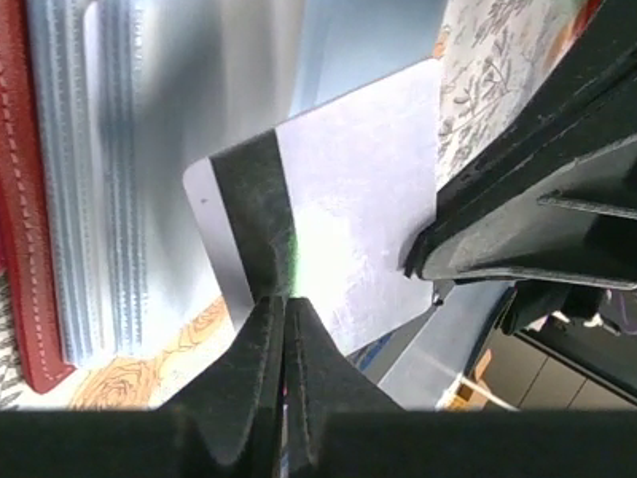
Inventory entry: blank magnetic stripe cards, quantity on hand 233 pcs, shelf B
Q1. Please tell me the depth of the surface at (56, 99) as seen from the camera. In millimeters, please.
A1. 113 millimeters

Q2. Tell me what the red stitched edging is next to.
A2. clear plastic sleeves

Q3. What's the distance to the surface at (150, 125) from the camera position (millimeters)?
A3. 126 millimeters

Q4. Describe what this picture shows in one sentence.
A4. A black gripper is holding a pale card with a dark stripe, near a red-edged wallet or holder with clear plastic sleeves on a patterned surface.

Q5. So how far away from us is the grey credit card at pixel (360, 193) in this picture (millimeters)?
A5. 148 millimeters

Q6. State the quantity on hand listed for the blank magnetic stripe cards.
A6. 233 pcs

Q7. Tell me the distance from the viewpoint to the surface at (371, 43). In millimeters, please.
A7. 198 millimeters

